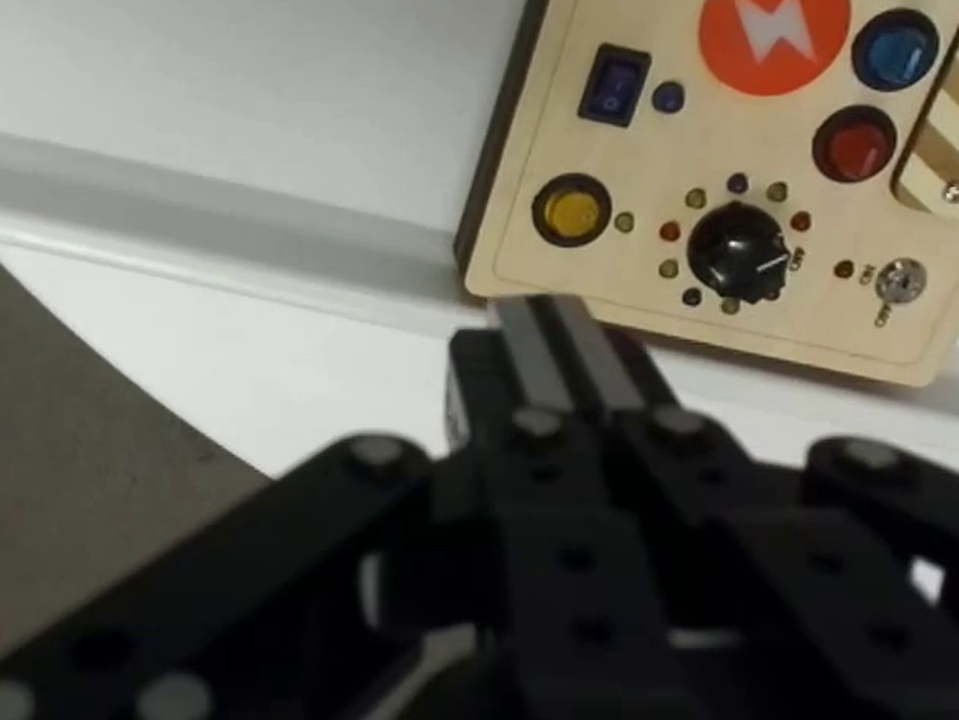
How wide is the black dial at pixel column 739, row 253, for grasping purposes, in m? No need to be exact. 0.03 metres
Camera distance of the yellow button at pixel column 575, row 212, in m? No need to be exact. 0.33 metres
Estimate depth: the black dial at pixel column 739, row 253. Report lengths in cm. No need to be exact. 33 centimetres
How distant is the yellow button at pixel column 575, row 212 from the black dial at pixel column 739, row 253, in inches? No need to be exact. 2 inches
